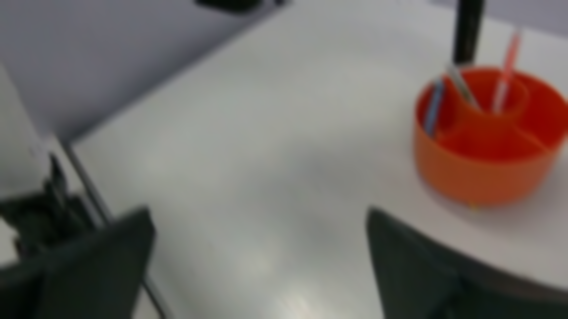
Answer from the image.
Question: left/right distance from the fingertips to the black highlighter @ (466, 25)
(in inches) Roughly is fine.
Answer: right: 8 inches

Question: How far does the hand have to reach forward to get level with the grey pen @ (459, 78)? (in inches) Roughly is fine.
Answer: 9 inches

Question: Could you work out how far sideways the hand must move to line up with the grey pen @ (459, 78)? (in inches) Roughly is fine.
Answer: right: 7 inches

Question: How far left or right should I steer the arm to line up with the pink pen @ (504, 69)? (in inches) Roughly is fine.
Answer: right: 9 inches

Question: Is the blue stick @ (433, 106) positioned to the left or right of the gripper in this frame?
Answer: right

